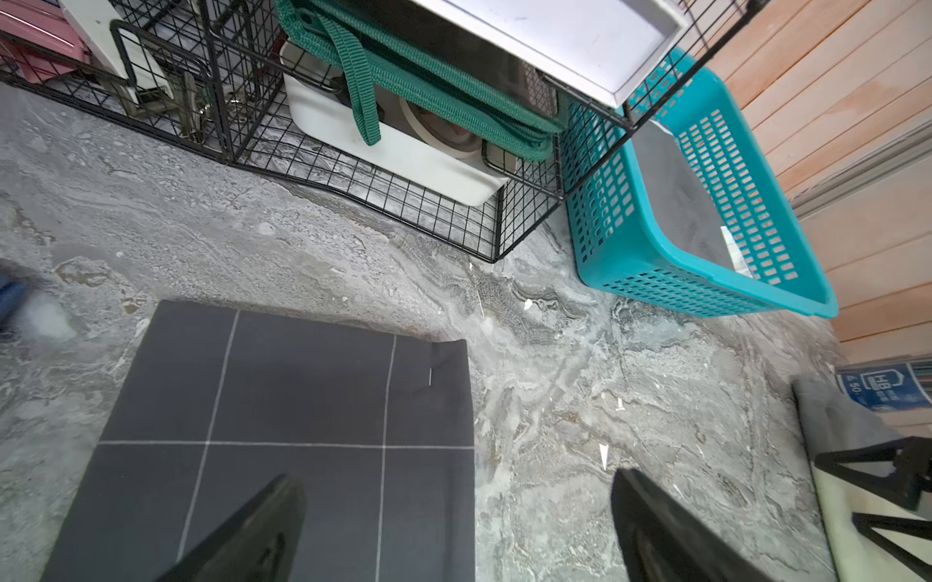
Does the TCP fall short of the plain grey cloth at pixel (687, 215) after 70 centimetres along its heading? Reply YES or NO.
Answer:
NO
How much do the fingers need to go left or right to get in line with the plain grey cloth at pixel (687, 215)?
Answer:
26.9 centimetres to the right
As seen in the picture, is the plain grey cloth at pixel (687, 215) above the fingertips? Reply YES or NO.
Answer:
YES
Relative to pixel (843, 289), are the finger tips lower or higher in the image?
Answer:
lower
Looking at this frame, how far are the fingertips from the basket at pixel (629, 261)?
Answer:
23.2 centimetres
